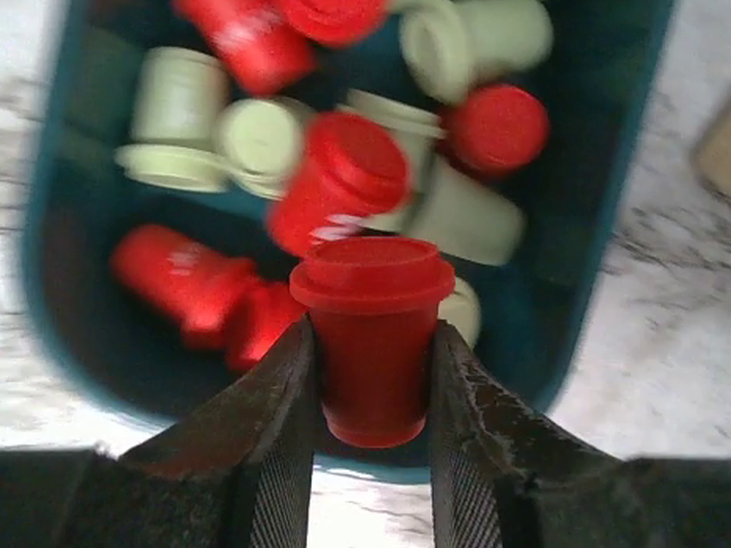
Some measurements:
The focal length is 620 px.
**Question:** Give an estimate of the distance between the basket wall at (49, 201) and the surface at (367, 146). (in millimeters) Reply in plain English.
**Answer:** Measured in 3D, the distance from the basket wall at (49, 201) to the surface at (367, 146) is 91 mm.

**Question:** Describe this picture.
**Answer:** A gripper's two dark fingers hold a small red cup-shaped container with a rim above a dark teal bin of similar red and pale green containers, on a marbled surface.

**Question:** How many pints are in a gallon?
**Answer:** 8 pints

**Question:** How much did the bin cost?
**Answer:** Can't tell from a photo.

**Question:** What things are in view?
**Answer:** Red and pale green cup-shaped containers, a dark teal bin, two dark gripper fingers, a marbled surface and part of a tan object at the right edge.

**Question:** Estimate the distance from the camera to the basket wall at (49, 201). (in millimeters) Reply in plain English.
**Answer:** From the lens, the basket wall at (49, 201) is about 173 mm away.

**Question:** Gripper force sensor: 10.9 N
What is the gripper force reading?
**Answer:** The gripper force reading is 10.9 N.

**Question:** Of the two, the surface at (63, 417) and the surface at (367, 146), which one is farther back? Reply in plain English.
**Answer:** Between the surface at (63, 417) and the surface at (367, 146), the greater distance from the camera belongs to the surface at (63, 417).

